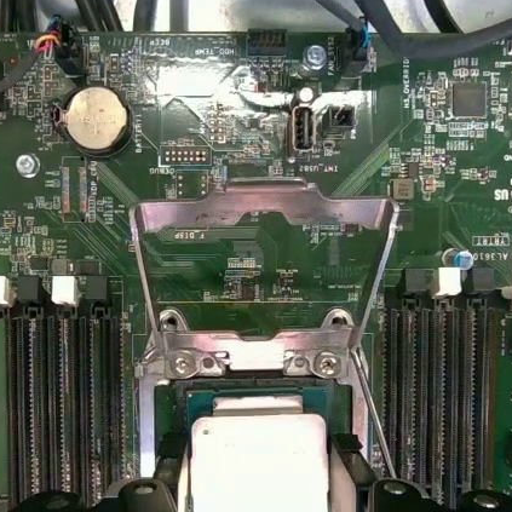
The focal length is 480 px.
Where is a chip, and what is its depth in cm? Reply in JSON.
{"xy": [470, 96], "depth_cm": 15.9}
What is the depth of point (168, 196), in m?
0.16
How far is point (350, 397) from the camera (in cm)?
15.8
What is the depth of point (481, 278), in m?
0.14
